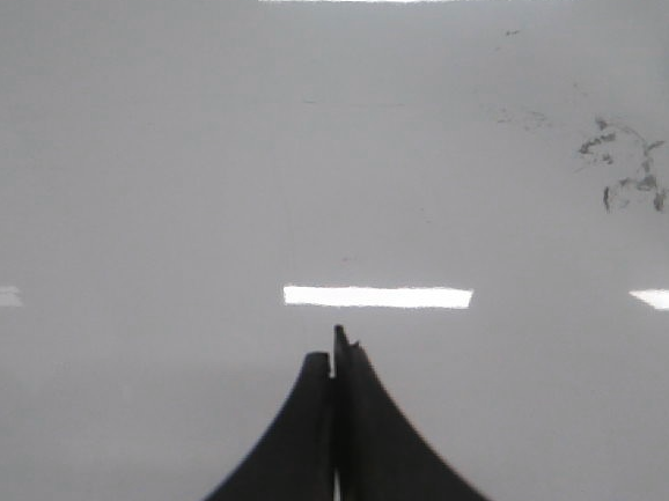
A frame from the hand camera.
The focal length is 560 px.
- Quick one: depth of point (x=641, y=495), in cm? No need to be exact.
- 32 cm
- Point (x=544, y=14) to point (x=453, y=351), how far, in cm? No need to be exact.
- 22 cm
- How far back from the lens is point (x=453, y=351), in cm? No need to be exact.
- 33 cm
- Estimate how far from the lens point (x=43, y=346) is. Report lengths in cm. No need to be exact.
- 34 cm
- the depth at point (x=401, y=171), in cm? No need to be exact.
- 35 cm
- Tell me how far into the scene point (x=439, y=321) sits, measured from the camera. Report lengths in cm. No need to be exact.
- 33 cm
- How far into the scene is point (x=544, y=14), counting from the camera, in cm? No need to be exact.
- 36 cm
- Point (x=421, y=168) is how far from the camera, in cm? No need to be exact.
- 35 cm
